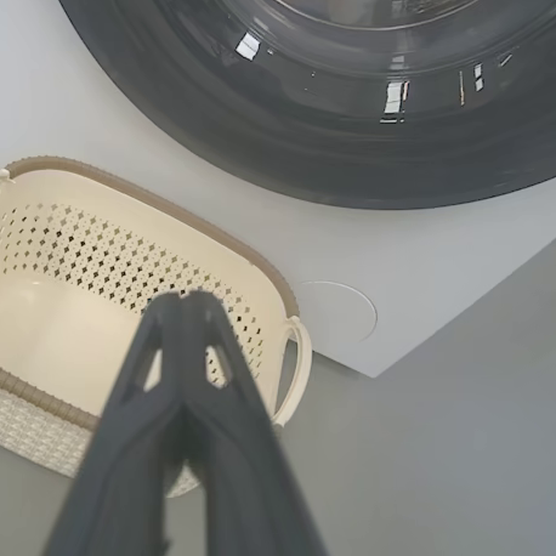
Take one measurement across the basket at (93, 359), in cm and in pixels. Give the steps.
True size ≈ 23.3 cm
Opposite edges: (41, 464), (171, 204)
Size in the image = √((171 − 41)² + (464 − 204)²) = 291 px
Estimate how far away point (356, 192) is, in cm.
44.1
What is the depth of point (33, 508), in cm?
43.4
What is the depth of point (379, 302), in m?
0.572
